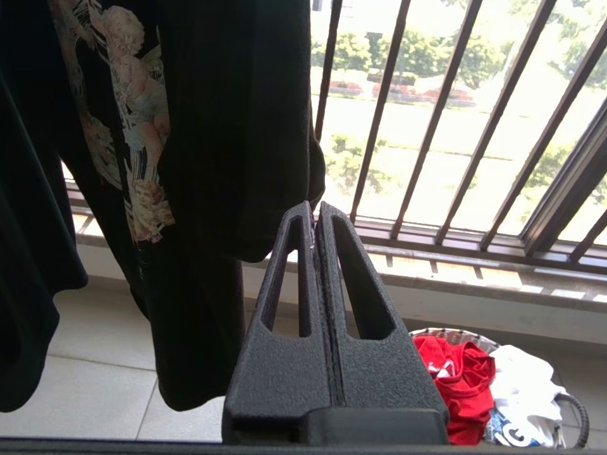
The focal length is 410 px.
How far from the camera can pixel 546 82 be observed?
87.9 centimetres

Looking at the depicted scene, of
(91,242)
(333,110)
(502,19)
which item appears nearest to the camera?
(502,19)

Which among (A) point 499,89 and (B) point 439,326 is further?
(B) point 439,326

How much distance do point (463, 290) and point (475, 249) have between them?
0.384 ft

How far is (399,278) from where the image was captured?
45.06 inches

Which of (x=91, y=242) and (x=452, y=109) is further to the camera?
(x=91, y=242)

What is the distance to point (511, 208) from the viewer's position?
1074mm

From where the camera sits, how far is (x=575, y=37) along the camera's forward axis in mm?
815

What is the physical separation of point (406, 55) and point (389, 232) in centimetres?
48.4

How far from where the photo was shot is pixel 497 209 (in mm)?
1131

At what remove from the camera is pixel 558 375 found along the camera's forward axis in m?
1.27

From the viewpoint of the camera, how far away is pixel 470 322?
1274mm

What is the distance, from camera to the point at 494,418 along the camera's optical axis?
2.658 ft

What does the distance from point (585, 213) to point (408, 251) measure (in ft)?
1.52

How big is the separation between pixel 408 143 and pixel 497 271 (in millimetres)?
478

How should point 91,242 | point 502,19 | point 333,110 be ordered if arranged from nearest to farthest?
point 502,19 < point 333,110 < point 91,242

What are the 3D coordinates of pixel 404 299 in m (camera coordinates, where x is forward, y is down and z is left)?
(1.213, 0.211, -0.289)

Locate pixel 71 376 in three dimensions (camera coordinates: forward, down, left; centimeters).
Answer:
(109.7, 41.9, 65.3)

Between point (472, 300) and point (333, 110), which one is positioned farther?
point (472, 300)

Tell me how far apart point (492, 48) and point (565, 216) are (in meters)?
0.52

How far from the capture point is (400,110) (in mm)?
938

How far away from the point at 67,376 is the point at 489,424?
106.1cm

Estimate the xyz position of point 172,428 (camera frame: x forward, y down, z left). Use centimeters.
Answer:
(103.8, 52.7, 34.5)
